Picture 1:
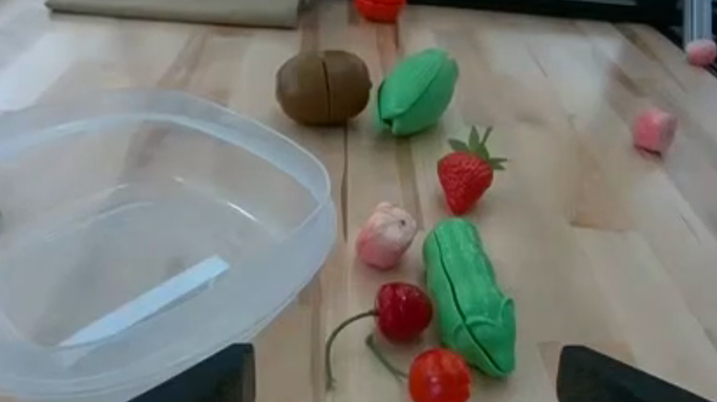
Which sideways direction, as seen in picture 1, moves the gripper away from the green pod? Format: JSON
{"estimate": "left"}

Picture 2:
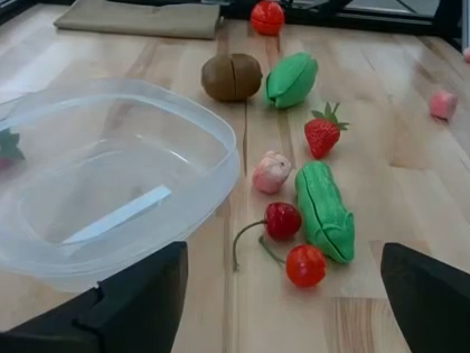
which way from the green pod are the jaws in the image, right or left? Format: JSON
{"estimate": "left"}

